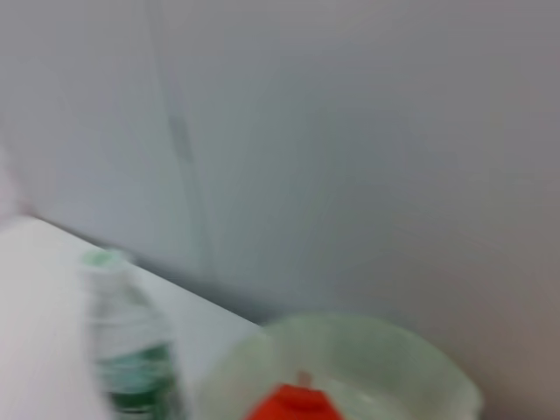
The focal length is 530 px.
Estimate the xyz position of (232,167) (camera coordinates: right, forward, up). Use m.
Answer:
(-0.055, 0.543, 0.045)

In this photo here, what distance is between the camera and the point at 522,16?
0.322 metres

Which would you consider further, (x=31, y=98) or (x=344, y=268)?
(x=31, y=98)

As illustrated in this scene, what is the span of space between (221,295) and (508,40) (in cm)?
44.4

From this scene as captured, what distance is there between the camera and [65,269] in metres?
0.736

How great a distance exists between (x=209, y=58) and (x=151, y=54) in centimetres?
8.1

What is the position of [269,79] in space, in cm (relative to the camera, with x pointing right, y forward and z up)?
(-1.5, 46.2, 11.5)

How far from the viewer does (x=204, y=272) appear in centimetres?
65.9

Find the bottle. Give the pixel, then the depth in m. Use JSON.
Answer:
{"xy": [130, 367], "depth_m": 0.398}

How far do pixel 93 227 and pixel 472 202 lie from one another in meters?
0.581

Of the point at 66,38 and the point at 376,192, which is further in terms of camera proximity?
the point at 66,38

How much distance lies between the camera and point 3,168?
2.643 feet

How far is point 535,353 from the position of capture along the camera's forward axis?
418 millimetres

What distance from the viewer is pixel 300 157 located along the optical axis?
0.480 meters

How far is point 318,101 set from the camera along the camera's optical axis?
44.1cm

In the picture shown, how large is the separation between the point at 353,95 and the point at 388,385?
0.842 feet

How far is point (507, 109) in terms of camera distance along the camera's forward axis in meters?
0.352

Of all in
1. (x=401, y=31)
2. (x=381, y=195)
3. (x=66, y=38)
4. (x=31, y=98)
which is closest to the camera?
(x=401, y=31)

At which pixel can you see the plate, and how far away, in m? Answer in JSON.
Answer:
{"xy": [395, 351], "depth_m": 0.474}
